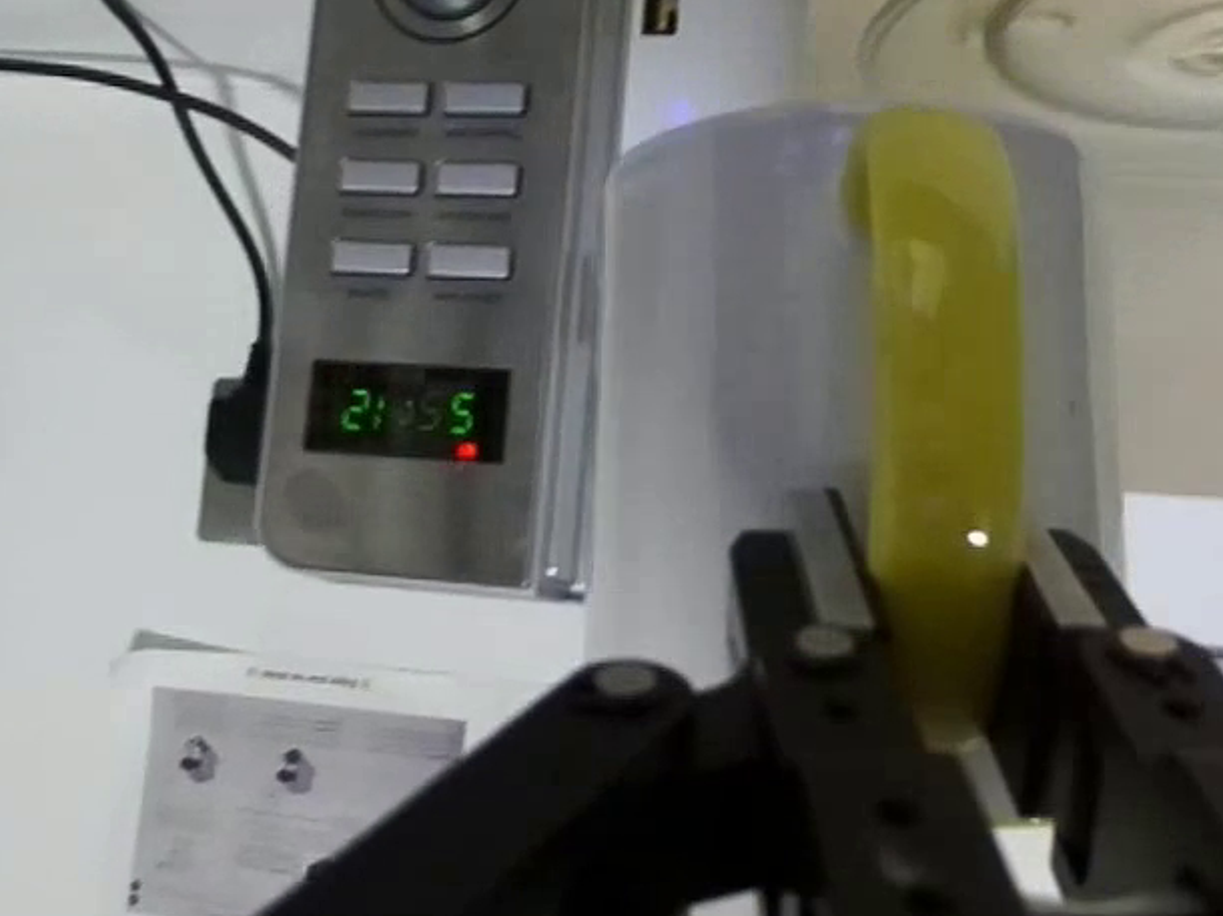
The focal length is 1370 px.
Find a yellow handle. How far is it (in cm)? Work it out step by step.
Pixel: (947, 335)
Edges: (925, 109), (965, 735)
Apparent size = √((965 − 925)² + (735 − 109)²) = 627 px
True size ≈ 7.2 cm
Distance from the camera = focal length × true size ÷ apparent size = 1370 × 7.2 ÷ 627 = 15.7 cm
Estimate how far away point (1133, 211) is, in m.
0.625
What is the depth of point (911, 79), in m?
0.510
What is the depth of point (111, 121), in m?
0.749
